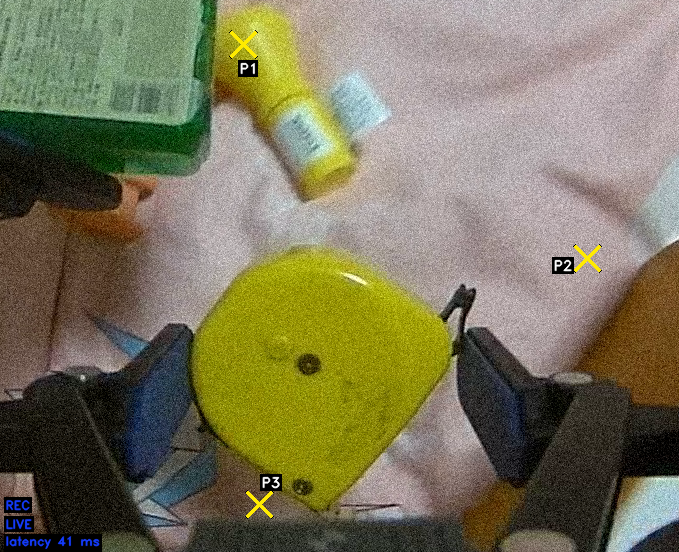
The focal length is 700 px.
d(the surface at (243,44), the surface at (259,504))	18 centimetres
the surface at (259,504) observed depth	26 centimetres
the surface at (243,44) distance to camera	27 centimetres
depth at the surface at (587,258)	27 centimetres
